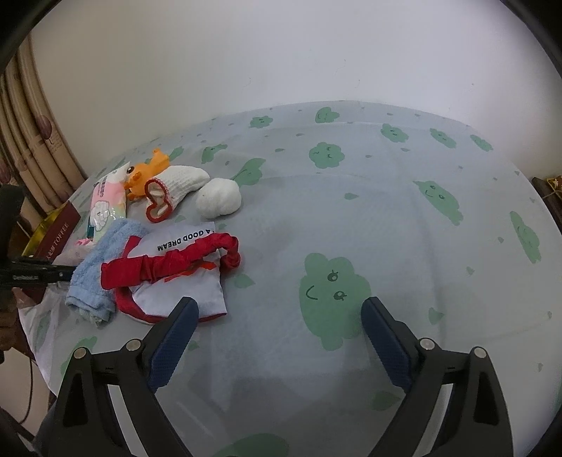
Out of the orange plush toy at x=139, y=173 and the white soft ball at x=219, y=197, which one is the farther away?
orange plush toy

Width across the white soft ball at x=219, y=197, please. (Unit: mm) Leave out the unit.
41

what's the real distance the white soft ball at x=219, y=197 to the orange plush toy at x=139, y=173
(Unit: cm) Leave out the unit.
15.7

